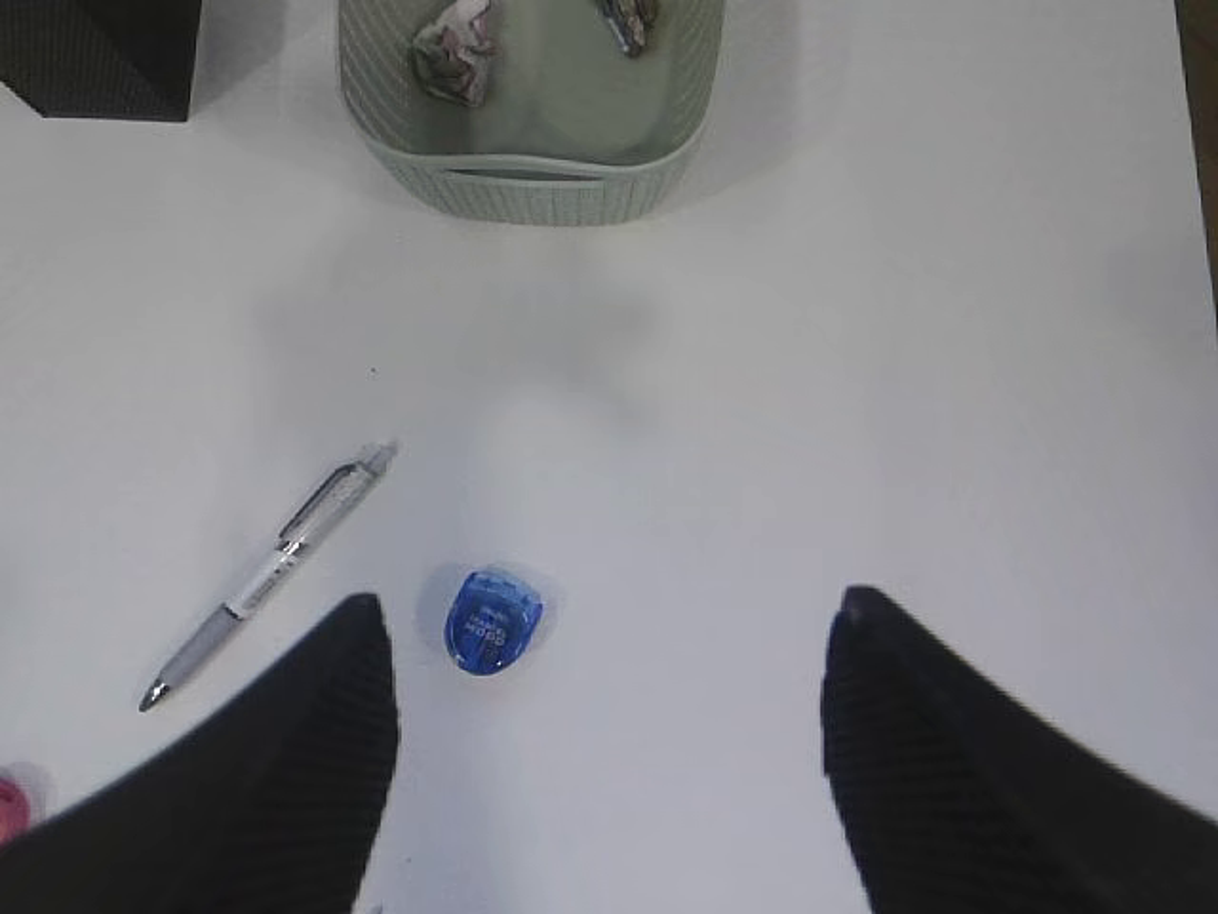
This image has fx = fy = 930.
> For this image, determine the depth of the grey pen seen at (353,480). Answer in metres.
Maybe 0.418 metres.
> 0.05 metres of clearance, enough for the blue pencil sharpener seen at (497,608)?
Yes
